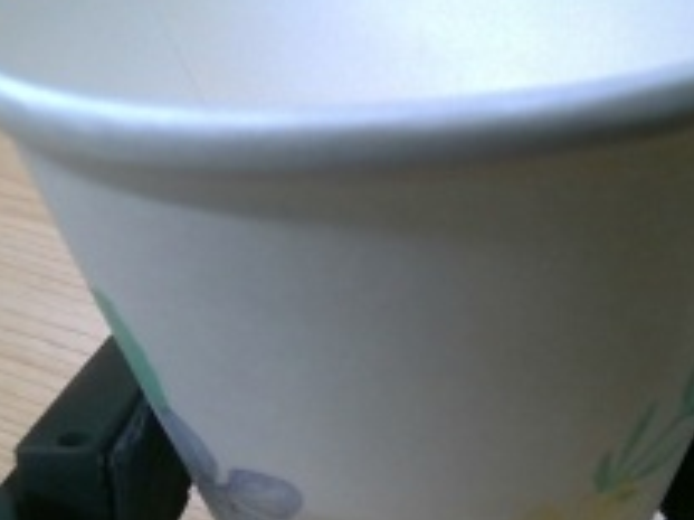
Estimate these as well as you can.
The distance between the camera and the surface at (139, 457) comes out to 7.2 centimeters.
Measured from the camera, the surface at (5, 166) is 22.2 centimeters away.
In the depth comparison of the surface at (330, 340) and the surface at (18, 508), the closer one is the surface at (330, 340).
Of the surface at (62, 514) and the surface at (35, 367), the shallower in depth is the surface at (62, 514).
The surface at (62, 310) appears at a camera distance of 18.0 centimeters.
The distance of the surface at (330, 340) from the surface at (35, 367) is about 14.5 centimeters.
